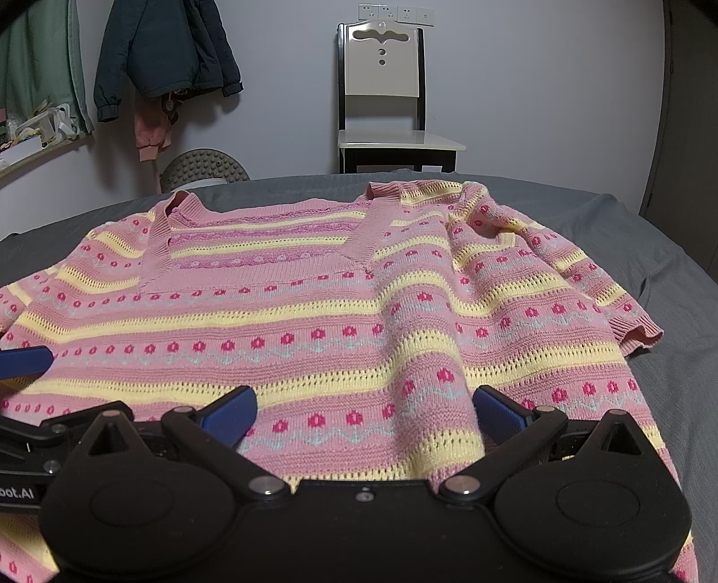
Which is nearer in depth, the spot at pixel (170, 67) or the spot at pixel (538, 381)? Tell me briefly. The spot at pixel (538, 381) is in front.
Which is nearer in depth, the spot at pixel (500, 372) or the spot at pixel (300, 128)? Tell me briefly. The spot at pixel (500, 372) is in front.
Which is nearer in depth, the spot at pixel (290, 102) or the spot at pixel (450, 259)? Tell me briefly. The spot at pixel (450, 259) is in front.
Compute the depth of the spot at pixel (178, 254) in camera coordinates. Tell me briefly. Maybe 23.3 centimetres.
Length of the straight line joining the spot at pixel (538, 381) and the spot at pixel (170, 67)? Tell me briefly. approx 136.1 centimetres
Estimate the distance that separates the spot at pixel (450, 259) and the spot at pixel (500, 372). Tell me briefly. Around 8.4 centimetres.
